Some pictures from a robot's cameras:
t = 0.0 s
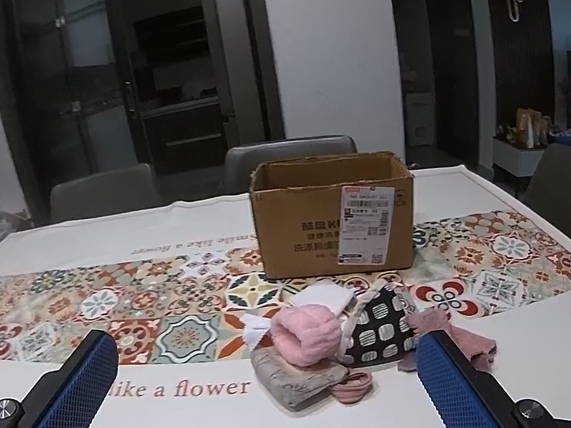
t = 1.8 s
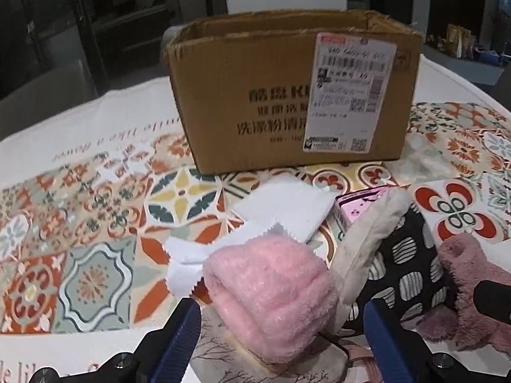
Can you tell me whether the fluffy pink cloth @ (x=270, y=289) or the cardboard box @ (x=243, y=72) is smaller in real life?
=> the fluffy pink cloth
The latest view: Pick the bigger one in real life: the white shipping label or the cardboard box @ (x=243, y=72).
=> the cardboard box
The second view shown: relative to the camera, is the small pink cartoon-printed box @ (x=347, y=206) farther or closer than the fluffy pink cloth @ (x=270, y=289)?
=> farther
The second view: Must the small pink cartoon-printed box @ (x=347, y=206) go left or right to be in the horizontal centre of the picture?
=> left
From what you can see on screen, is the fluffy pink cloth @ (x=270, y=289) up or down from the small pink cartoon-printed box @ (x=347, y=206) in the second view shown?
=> down
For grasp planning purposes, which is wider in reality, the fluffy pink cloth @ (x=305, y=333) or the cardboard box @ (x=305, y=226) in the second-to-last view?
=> the cardboard box
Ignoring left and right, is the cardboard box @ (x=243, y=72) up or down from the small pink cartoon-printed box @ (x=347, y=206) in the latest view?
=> up
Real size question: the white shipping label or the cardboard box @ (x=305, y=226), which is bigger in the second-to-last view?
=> the cardboard box
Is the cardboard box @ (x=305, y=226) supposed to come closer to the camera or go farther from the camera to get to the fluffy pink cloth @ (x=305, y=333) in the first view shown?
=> closer
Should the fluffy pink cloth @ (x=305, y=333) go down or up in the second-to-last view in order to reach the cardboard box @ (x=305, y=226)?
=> up
